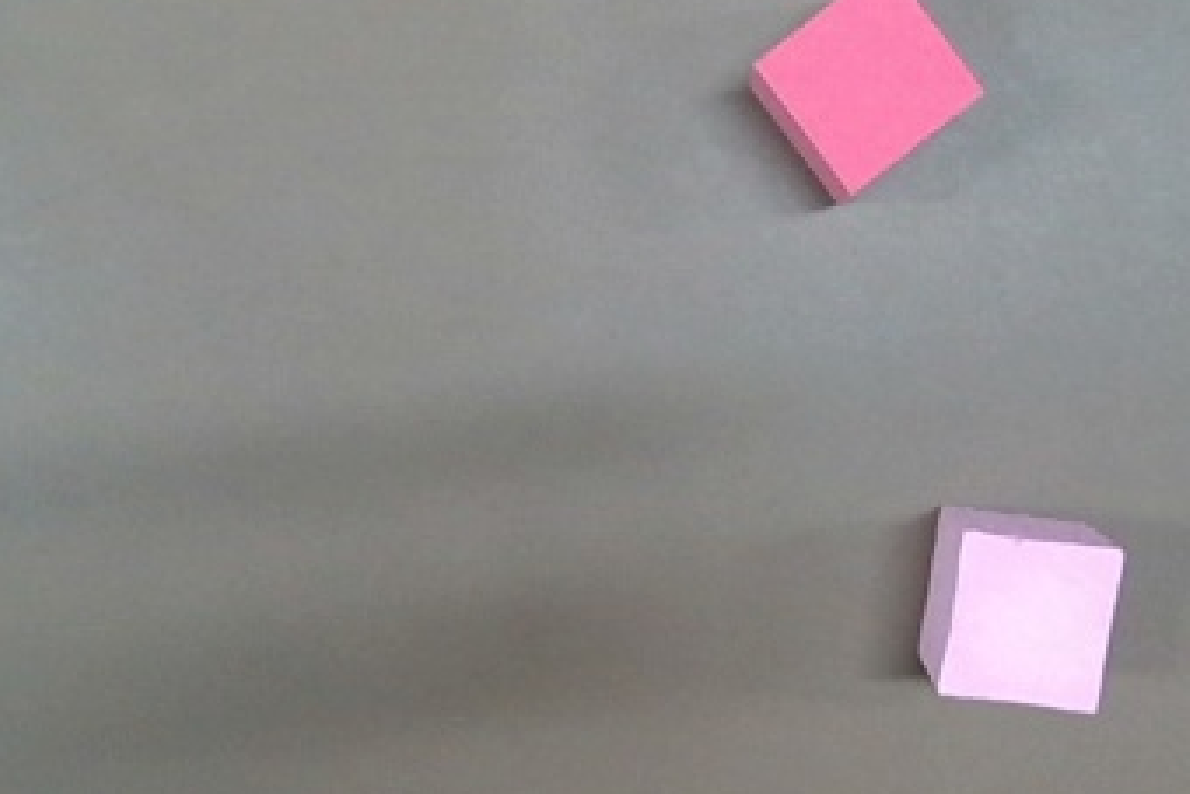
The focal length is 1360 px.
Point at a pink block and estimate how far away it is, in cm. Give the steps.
Position in the image: (869, 78)
Edge pixels: (791, 138), (936, 27)
Size in the image = sqrt((936 - 791)^2 + (138 - 27)^2) = 183 px
Physical size: about 6.4 cm
Distance = focal length * physical size / size in the image = 1360 * 6.4 / 183 = 47.6 cm
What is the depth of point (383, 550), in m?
0.564
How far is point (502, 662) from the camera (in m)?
0.566
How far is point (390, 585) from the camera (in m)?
0.565
